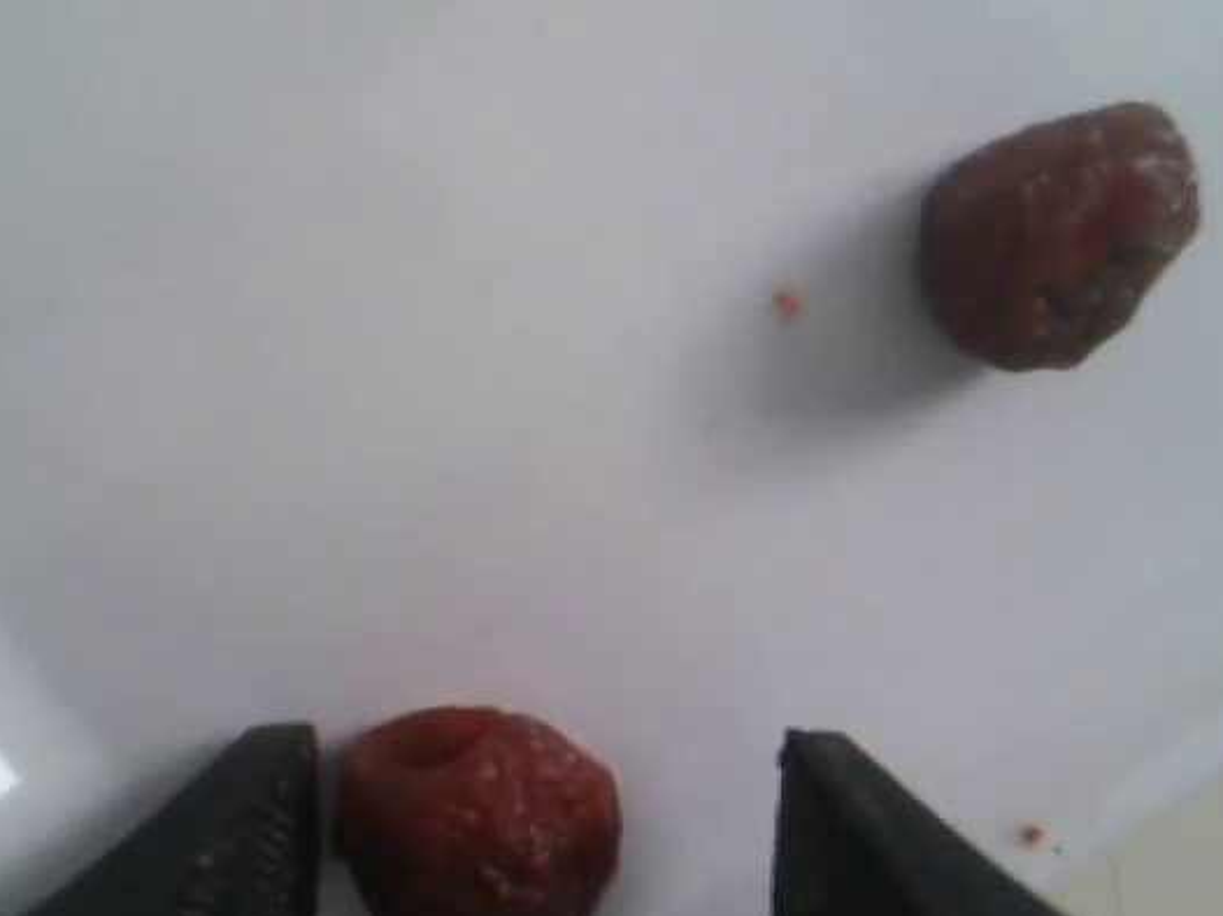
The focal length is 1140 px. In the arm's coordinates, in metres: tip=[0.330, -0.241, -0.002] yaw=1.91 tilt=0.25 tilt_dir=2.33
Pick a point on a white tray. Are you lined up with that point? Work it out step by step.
White tray: pixel (324, 361)
Spot straight below the gripper: (561, 810)
Error right in the image ≈ -0.022 m
Error up in the image ≈ 0.046 m
Image right, in the arm's axes = (cos(yaw), sin(yaw)) = (cos(1.91), sin(1.91)) = (-0.333, 0.943)
Image up, in the arm's axes = (-sin(yaw), cos(yaw)) = (-0.943, -0.333)
Move = error right × image right + error up × image up = -0.022 × (-0.333, 0.943) + 0.046 × (-0.943, -0.333) = (-0.036, -0.036) m
New position = tip + move = (0.330, -0.241) + (-0.036, -0.036) = (0.294, -0.277) m
Distance to move = √((-0.036)² + (-0.036)²) = 0.051 m
Lined up (within 0.02 m)? 0.051 ≥ 0.02, so no
